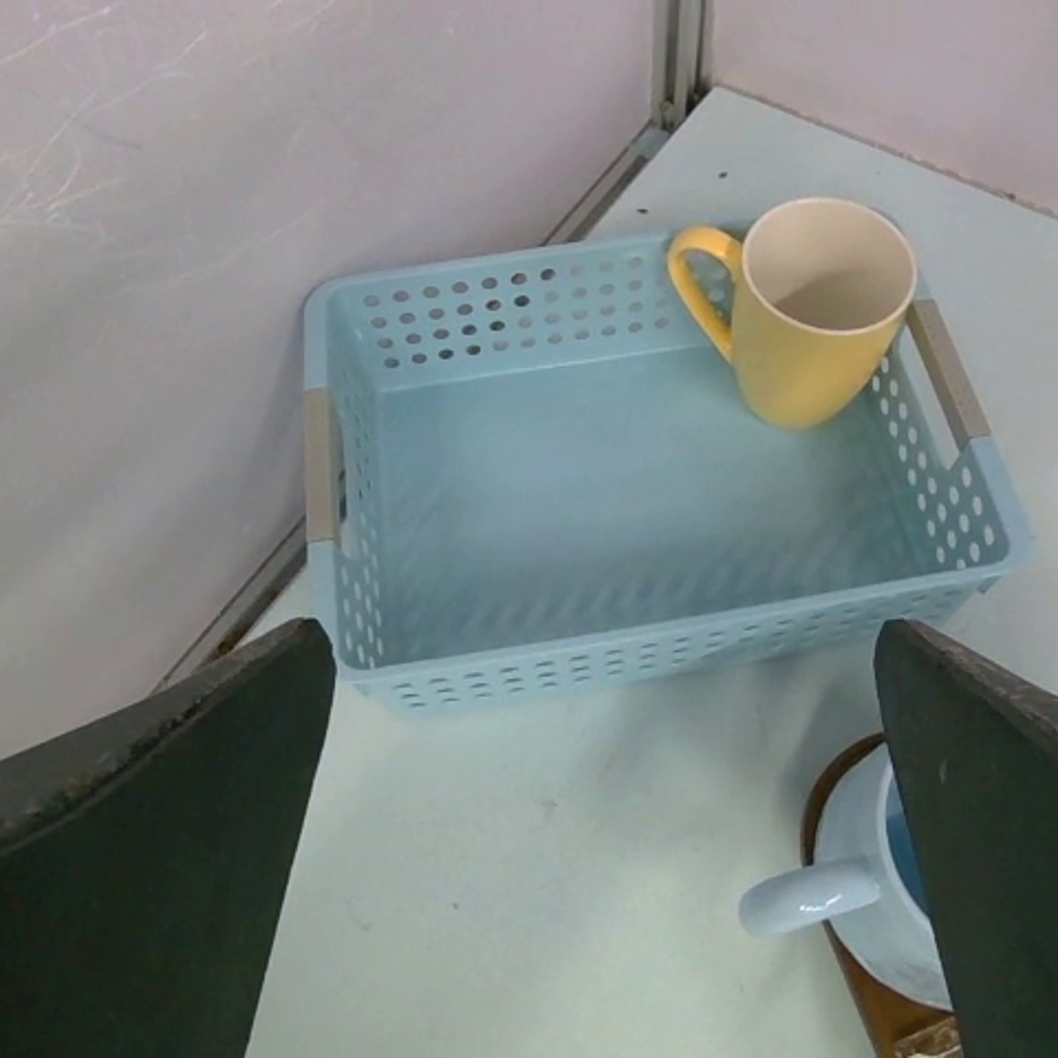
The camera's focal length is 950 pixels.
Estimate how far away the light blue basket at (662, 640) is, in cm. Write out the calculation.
Real span ~ 29.4 cm
Edges: (309, 508), (973, 403)
Span in pixels = sqrt((973 - 309)**2 + (508 - 403)**2) = 672 px
Depth = focal length * real span / span in pixels = 950 * 29.4 / 672 = 41.6 cm
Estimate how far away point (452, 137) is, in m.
0.500
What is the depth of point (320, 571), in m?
0.388
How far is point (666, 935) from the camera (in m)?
0.397
